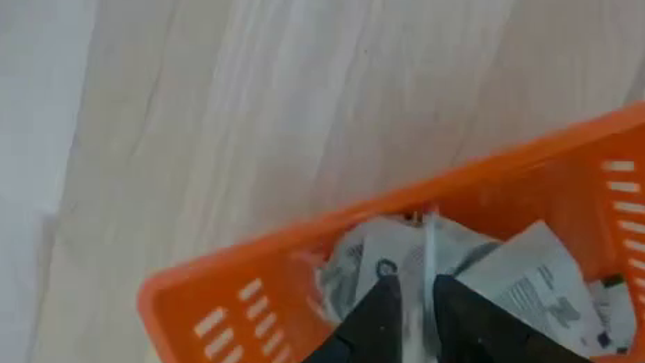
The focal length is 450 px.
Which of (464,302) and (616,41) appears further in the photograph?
(616,41)

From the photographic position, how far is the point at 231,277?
15.2cm

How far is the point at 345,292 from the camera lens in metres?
0.150

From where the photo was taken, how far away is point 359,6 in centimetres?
15.7

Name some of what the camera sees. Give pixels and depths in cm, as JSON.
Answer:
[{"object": "thin sachet", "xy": [424, 256], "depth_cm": 14.0}]

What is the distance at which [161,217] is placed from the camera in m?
0.179

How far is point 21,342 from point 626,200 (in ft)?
0.783

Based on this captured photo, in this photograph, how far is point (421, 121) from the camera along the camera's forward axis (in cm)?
15.8

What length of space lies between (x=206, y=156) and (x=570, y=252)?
0.451ft

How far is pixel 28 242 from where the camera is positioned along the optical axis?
0.190 m

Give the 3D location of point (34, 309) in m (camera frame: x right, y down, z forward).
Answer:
(-0.117, 0.053, 0.193)

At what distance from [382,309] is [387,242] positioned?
0.202ft

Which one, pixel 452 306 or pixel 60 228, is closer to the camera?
pixel 452 306

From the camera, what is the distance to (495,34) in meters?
0.150

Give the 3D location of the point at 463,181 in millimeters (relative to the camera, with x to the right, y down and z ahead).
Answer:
(34, 0, 105)

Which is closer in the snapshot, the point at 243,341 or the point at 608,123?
the point at 608,123

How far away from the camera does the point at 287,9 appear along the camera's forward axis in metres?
0.162

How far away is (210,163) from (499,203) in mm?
107
